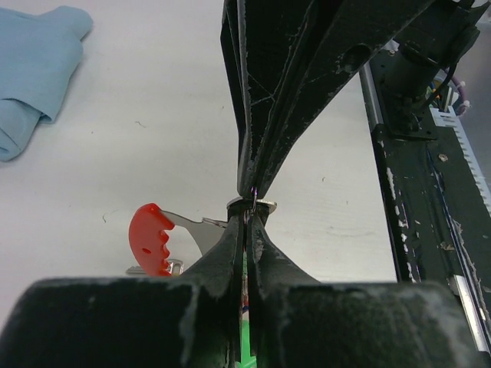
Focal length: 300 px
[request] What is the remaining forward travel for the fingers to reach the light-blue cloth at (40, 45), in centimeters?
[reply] about 29.6 cm
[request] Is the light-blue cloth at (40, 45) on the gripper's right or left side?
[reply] left
